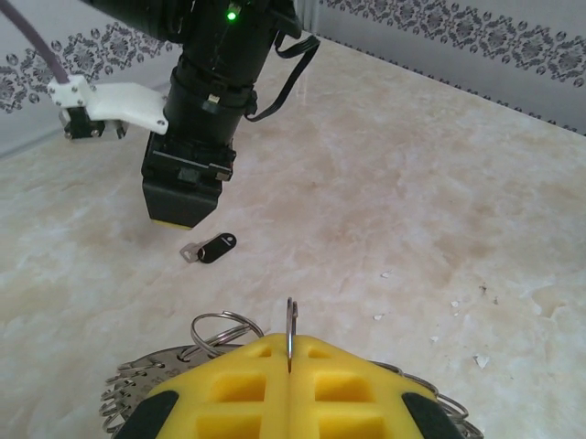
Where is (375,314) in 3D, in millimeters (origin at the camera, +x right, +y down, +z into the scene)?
(87, 90, 352)

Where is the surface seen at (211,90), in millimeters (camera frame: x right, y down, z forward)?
(-52, -91, 248)

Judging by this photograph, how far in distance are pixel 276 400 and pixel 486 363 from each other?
13.06 inches

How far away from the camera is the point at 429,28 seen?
69.6 centimetres

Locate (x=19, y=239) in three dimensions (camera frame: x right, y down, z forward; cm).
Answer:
(-30.2, 1.9, 40.2)

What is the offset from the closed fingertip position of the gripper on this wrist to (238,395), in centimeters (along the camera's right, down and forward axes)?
(-1.1, 0.1, -2.0)

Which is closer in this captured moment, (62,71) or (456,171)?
(62,71)

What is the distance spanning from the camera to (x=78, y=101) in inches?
9.46

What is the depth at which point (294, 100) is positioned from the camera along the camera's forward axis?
1.999 ft

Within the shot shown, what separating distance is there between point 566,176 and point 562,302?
22.1 cm

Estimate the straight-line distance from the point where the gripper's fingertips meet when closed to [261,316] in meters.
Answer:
0.262

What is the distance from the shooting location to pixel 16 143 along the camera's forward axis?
1.703 feet

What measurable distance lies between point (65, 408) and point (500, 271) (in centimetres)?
43.6

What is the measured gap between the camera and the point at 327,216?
43.6cm

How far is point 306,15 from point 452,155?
0.543 meters

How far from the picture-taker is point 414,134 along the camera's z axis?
55.2 cm

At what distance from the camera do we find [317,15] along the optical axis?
0.840 m

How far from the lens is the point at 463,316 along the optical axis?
0.352 meters

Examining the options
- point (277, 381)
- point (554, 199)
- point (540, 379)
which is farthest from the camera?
point (554, 199)

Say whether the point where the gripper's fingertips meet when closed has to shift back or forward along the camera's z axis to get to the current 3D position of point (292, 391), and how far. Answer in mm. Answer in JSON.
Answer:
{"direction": "back", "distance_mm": 29}

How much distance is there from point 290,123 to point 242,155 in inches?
4.14

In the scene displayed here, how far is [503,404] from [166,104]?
0.366 m

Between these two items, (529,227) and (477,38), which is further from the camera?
(477,38)

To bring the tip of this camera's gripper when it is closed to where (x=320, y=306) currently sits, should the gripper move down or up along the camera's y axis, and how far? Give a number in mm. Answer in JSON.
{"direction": "down", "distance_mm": 49}

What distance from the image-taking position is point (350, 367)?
0.242 ft

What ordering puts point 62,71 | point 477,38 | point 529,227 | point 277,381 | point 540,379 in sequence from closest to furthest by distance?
point 277,381
point 62,71
point 540,379
point 529,227
point 477,38
